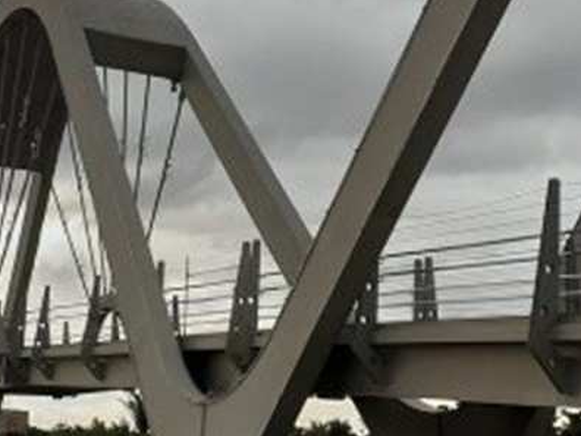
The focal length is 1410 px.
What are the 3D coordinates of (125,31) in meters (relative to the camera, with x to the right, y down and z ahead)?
(-3.70, -4.17, 31.46)

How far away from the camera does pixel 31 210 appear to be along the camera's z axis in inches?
1773

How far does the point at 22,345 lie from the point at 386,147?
870 inches

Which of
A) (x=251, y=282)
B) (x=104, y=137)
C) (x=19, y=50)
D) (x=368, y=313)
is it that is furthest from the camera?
(x=19, y=50)

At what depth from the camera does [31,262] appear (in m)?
44.2

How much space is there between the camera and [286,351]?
20193 millimetres

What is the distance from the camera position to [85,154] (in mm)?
28424

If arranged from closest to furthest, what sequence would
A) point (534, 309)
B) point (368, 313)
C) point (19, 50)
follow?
point (534, 309), point (368, 313), point (19, 50)

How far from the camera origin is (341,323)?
768 inches

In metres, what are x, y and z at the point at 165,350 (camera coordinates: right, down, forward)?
(-2.18, 2.30, 24.70)

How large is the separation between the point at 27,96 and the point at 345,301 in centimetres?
2559

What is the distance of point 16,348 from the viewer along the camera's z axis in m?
38.1

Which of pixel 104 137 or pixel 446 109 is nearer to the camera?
pixel 446 109

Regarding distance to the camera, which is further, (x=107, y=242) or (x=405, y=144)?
(x=107, y=242)

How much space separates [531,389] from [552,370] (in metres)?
0.77

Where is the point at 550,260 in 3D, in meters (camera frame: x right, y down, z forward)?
(2.87, 0.47, 15.57)

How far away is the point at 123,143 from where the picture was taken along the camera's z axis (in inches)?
1140

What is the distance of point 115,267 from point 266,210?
3337 millimetres

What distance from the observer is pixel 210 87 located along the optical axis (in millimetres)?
31294

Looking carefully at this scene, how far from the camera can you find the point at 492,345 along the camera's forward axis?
55.0 feet

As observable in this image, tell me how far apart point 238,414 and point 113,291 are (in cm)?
651

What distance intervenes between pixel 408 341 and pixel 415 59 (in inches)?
149

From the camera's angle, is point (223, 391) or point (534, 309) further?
point (223, 391)
